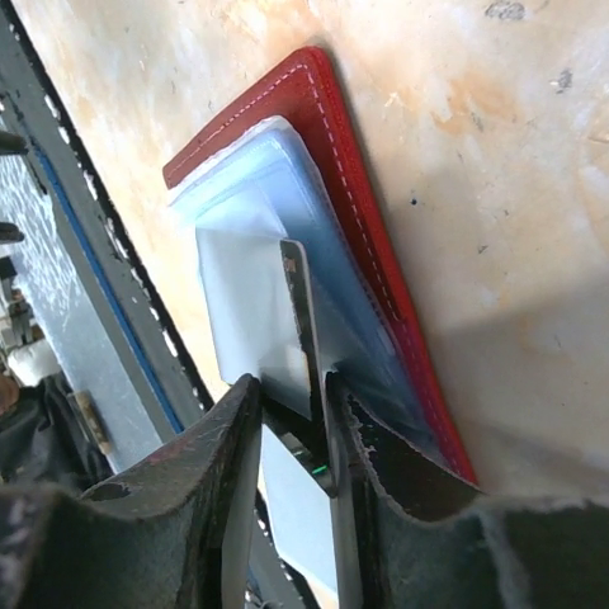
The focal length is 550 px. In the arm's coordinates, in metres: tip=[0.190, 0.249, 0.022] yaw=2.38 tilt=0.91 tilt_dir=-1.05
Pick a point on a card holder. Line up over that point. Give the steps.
Card holder: pixel (347, 152)
Going straight down, the gripper lands at: (292, 383)
Gap right in the image ~ 0.008 m
Gap up in the image ~ 0.066 m
Image right, in the arm's axes = (cos(yaw), sin(yaw)) = (cos(2.38), sin(2.38)) = (-0.724, 0.690)
Image up, in the arm's axes = (-sin(yaw), cos(yaw)) = (-0.690, -0.724)
Move = gap right * image right + gap up * image up = 0.008 * (-0.724, 0.690) + 0.066 * (-0.690, -0.724) = (-0.051, -0.042) m
New position = tip + move = (0.190, 0.249) + (-0.051, -0.042) = (0.139, 0.207) m
Length of the move = sqrt((-0.051)**2 + (-0.042)**2) = 0.066 m
Lined up before the move (within 0.02 m)? 0.066 >= 0.02, so no
